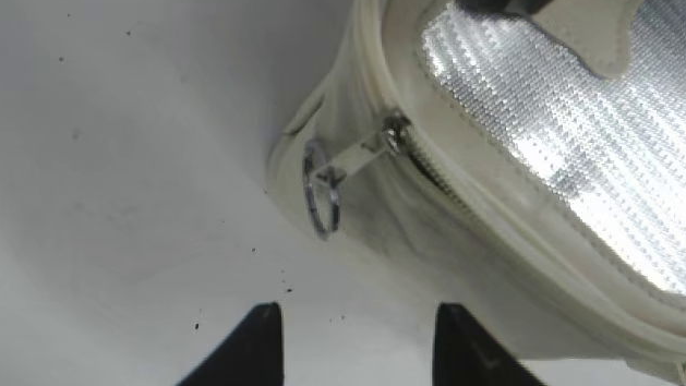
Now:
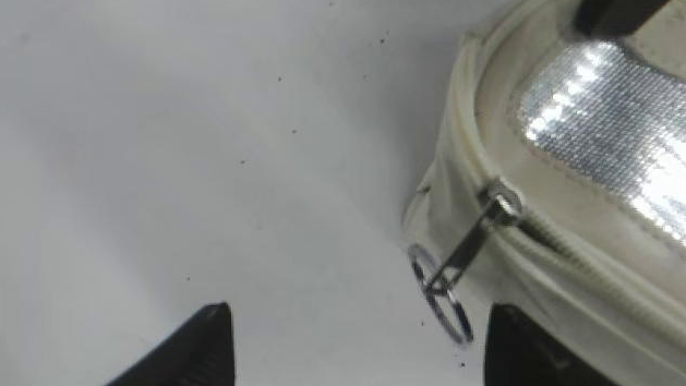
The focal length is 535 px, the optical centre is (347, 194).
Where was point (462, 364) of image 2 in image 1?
[290, 290]
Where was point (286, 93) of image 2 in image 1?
out of view
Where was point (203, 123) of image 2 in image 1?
[10, 5]
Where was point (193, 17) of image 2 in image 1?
out of view
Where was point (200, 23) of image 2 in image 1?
out of view
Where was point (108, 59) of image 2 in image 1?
out of view
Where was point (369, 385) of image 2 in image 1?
[192, 308]
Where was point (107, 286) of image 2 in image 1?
out of view
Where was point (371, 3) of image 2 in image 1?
out of view
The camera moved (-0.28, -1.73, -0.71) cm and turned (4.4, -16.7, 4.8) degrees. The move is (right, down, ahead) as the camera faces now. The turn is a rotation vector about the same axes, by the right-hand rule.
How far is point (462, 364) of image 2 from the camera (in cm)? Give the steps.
Same point in image 1: (290, 290)
Lens distortion: small
With the camera's turn undone = (290, 290) rotated by (-4.4, 16.7, -4.8) degrees = (458, 333)
Parallax in y = 333 - 364 = -31 px
Pixels from centre = 333 - 194 = 139 px
Depth = (focal length * move down - pixels from centre * move ahead) / parallax = (535 * (-1.73) - 139 * (-0.71)) / (-31) = (-925.55 - (-98.69)) / (-31) = -826.86 / (-31) = 26.7 cm
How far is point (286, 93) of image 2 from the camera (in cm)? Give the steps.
Same point in image 1: out of view, so can't triangulate
Depth ≈ 30.2 cm
